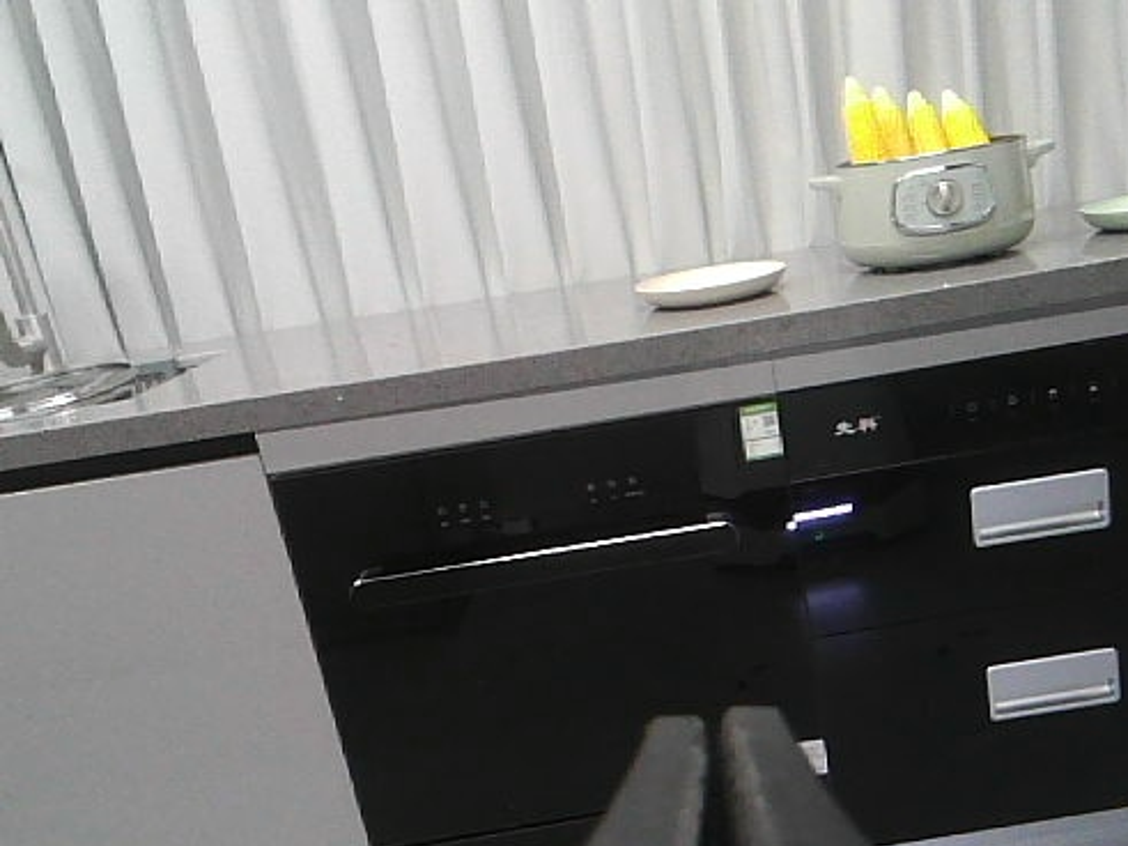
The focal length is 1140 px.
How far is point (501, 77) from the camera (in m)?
1.78
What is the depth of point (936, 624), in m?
1.42
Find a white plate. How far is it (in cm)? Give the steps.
Position in the image: (717, 288)
Edges: (641, 296), (781, 274)
Span in the image = √((781 - 641)² + (296 - 274)²) = 142 px
Actual span ≈ 17.7 cm
Distance from the camera = focal length · actual span / span in the image = 1140 · 17.7 / 142 = 142.1 cm
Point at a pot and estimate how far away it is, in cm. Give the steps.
Position in the image: (952, 205)
Edges: (837, 223), (1029, 188)
Span in the image = √((1029 - 837)² + (223 - 188)²) = 195 px
Actual span ≈ 23.5 cm
Distance from the camera = focal length · actual span / span in the image = 1140 · 23.5 / 195 = 137.4 cm
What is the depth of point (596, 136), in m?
1.82
